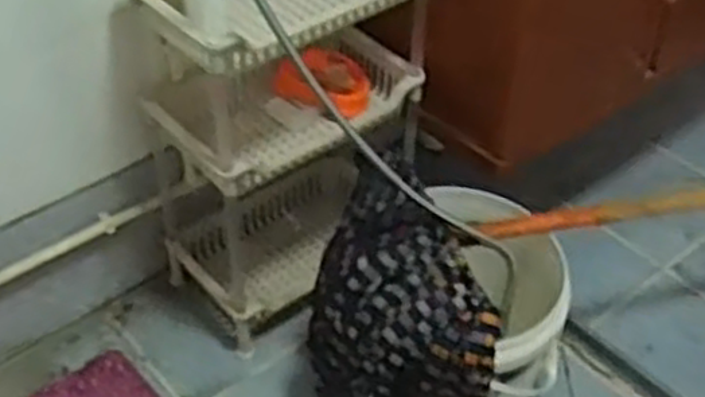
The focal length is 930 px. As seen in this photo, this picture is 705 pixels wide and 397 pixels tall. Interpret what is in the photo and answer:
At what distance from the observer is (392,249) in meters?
1.351

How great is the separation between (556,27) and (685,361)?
65.8cm

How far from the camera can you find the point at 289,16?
4.626 ft

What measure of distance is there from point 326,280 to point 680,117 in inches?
40.23

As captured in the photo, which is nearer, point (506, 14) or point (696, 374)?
point (506, 14)

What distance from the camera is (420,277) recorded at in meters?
1.305

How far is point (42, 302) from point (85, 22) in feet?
1.711

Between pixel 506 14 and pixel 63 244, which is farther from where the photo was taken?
pixel 63 244

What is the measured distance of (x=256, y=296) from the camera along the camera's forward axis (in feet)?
5.729

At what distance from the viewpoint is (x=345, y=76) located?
61.54 inches

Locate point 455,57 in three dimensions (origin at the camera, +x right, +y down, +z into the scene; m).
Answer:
(0.161, -0.224, 1.474)

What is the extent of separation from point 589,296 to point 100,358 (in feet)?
2.979

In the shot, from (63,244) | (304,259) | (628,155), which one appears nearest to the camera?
(63,244)

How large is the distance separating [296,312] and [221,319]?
0.472 ft

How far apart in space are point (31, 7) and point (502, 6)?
2.322 feet

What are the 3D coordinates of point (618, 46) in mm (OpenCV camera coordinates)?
(443, -256, 1583)

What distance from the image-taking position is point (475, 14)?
1.411 m

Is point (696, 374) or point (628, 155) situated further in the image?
point (628, 155)

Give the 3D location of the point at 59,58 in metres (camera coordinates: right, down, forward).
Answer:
(-0.463, -0.221, 1.427)

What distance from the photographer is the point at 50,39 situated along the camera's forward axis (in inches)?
55.44

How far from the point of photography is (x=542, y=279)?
4.941ft

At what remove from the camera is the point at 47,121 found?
1468 millimetres

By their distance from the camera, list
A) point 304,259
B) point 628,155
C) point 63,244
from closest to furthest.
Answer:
point 63,244 < point 304,259 < point 628,155
